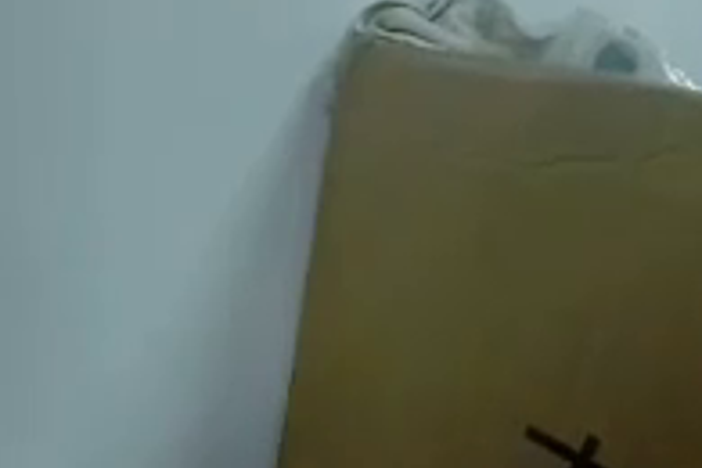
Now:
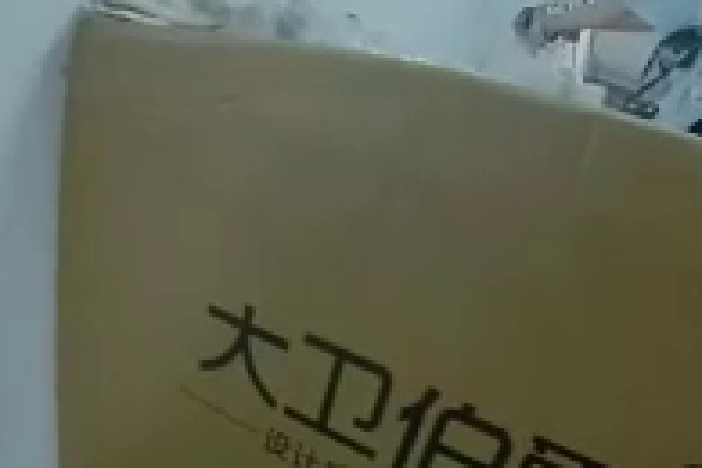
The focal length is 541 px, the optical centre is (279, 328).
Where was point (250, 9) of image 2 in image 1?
[557, 36]
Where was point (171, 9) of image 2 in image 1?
[455, 34]
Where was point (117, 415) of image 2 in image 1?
out of view
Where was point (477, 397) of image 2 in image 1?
out of view
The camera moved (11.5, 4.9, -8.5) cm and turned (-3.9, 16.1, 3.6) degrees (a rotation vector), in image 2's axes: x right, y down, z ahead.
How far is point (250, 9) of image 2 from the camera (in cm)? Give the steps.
Same point in image 1: (557, 36)
Lens distortion: too large to triangulate
Estimated depth ≈ 46.0 cm
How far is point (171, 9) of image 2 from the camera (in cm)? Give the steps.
Same point in image 1: (455, 34)
Lens distortion: too large to triangulate
Estimated depth ≈ 47.1 cm
